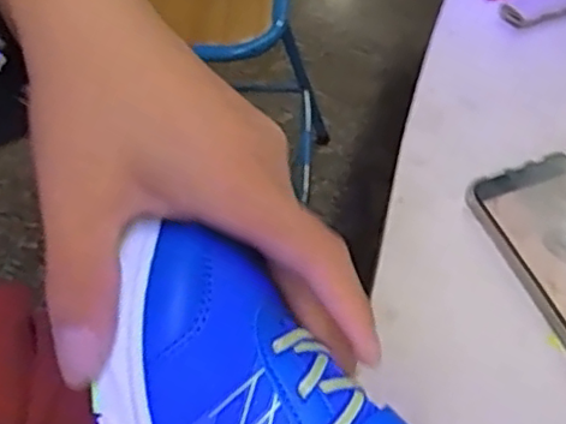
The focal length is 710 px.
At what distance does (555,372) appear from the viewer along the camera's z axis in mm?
356

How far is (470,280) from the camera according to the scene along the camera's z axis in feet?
1.31

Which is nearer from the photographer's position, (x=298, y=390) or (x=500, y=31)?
(x=298, y=390)

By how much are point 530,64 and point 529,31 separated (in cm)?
4.2

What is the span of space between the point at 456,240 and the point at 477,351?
0.245 feet

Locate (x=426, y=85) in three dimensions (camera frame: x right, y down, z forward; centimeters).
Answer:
(10.3, -9.1, 50.1)

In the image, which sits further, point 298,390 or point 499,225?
point 499,225

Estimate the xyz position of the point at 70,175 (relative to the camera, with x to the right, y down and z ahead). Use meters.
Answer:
(-0.072, -0.013, 0.255)

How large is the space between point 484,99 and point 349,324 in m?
0.28

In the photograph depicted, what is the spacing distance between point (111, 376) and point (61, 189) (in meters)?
0.07

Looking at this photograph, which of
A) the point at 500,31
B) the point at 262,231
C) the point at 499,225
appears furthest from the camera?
the point at 500,31

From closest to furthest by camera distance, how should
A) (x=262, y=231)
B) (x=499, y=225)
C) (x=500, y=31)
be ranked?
(x=262, y=231) → (x=499, y=225) → (x=500, y=31)

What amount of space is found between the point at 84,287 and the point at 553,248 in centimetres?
26.5

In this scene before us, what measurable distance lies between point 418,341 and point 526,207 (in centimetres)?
11.0

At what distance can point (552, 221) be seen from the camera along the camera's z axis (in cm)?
40.6

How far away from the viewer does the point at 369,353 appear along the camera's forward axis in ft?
0.89

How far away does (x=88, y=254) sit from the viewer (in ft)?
0.82

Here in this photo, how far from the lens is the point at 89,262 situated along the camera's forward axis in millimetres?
250

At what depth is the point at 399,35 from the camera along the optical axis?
1899 mm

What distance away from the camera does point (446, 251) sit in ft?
1.36

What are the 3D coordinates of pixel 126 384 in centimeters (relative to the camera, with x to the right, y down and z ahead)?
(-5.1, 5.8, 24.9)

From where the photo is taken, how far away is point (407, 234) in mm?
426
